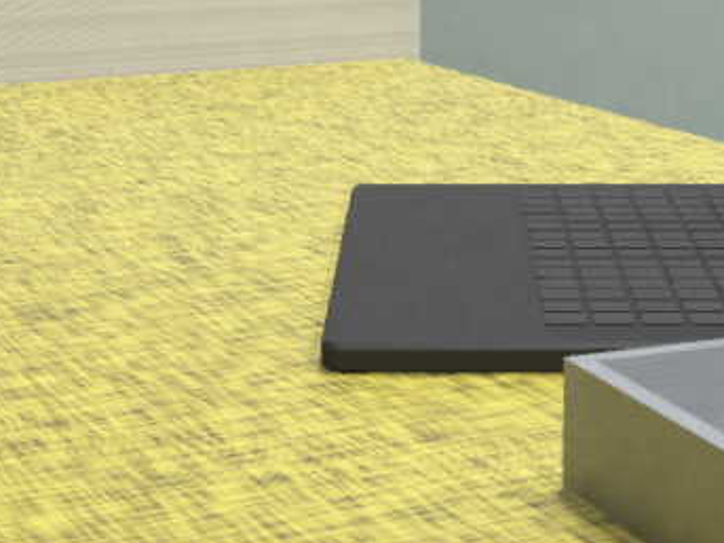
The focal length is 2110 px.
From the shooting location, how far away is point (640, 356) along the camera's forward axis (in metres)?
0.67

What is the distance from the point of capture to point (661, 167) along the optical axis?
1.21 metres

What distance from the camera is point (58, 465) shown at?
2.314 feet

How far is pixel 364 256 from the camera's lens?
3.093 ft

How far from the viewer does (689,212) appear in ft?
3.37

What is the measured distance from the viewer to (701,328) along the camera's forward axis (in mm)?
818

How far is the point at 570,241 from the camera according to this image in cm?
96.9

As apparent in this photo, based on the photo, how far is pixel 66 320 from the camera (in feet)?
2.91
